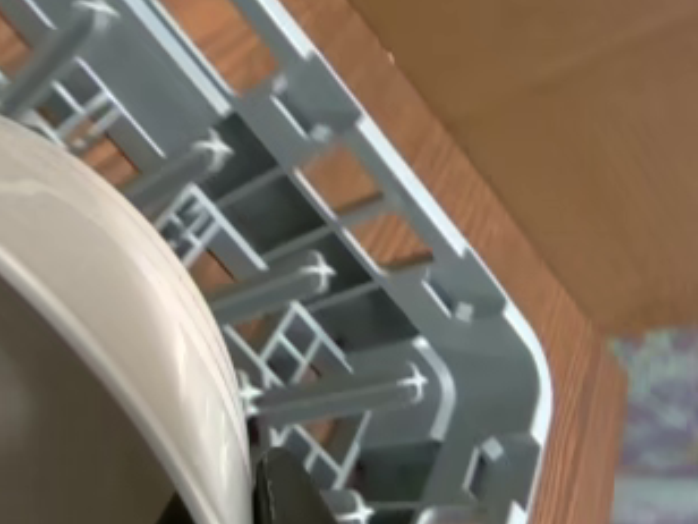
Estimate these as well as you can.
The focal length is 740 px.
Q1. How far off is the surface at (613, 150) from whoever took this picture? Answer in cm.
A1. Around 46.7 centimeters

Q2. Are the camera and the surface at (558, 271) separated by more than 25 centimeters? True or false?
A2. True

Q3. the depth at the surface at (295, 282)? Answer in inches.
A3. Around 8.9 inches

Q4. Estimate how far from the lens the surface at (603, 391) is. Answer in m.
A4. Around 0.546 meters

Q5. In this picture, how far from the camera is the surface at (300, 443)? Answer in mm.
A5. Around 301 millimeters

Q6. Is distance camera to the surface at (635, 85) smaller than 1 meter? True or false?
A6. True

